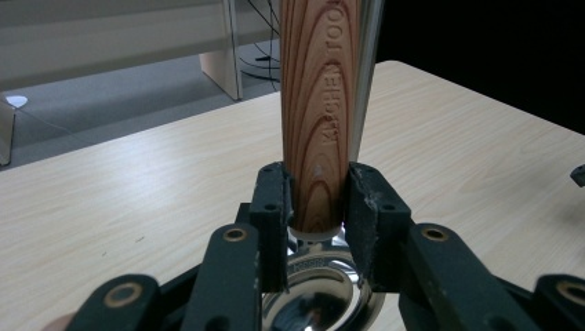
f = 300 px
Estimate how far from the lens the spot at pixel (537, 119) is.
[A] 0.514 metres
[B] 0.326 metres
A
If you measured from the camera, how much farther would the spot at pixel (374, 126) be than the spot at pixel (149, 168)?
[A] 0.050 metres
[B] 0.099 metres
B
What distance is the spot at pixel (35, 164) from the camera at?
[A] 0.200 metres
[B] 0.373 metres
B
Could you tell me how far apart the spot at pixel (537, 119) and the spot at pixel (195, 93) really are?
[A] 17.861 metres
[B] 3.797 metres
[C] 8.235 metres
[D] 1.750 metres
D
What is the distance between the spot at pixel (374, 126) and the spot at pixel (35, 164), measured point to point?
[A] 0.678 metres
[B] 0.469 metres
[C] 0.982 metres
B
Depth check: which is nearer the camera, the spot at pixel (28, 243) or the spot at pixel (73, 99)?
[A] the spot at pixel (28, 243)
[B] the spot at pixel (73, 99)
A
